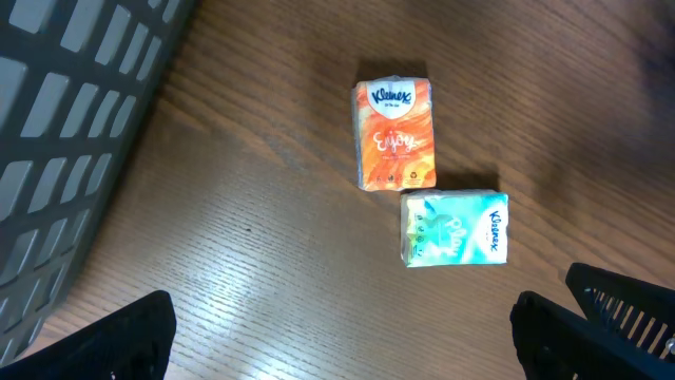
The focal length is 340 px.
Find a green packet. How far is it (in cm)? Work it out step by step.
Pixel: (454, 221)
Opposite edges: (402, 228), (505, 228)
Size in the image = 505 - 402 = 103 px
Actual size ≈ 7.3 cm
Depth = focal length · actual size / size in the image = 340 · 7.3 / 103 = 24.1 cm
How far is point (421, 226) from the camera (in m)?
0.237
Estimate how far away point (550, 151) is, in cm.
27.1
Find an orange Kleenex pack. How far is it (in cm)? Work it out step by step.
Pixel: (392, 99)
Opposite edges: (390, 77), (397, 190)
Size in the image = √((397 - 390)² + (190 - 77)²) = 113 px
Actual size ≈ 7.6 cm
Depth = focal length · actual size / size in the image = 340 · 7.6 / 113 = 22.9 cm
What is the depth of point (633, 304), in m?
0.157
